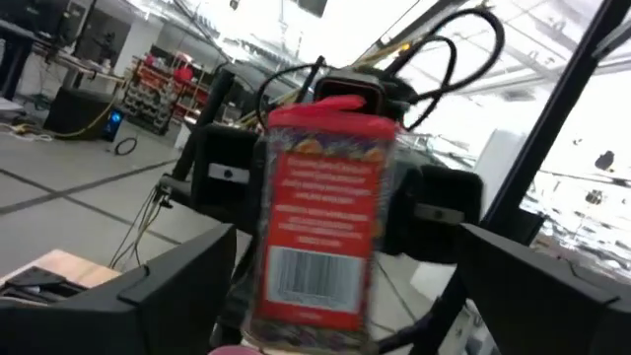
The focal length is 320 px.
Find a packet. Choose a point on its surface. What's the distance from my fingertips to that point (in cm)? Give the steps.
Where the fingertips would meet: pixel (347, 236), depth ~ 11.0 cm
Packet: pixel (329, 143), depth ~ 10.2 cm
Forward = object depth - fingertip depth = 10.2 - 11.0 = -0.8 cm
Right of the fingertips ~ -0.6 cm
Down from the fingertips ~ -3.1 cm
Total distance = sqrt(forward**2 + right**2 + down**2) = sqrt((-0.8)**2 + (-0.6)**2 + (-3.1)**2) = 3.3 cm
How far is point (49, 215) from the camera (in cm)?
223.1
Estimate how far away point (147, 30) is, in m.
4.754
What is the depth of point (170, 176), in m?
1.056
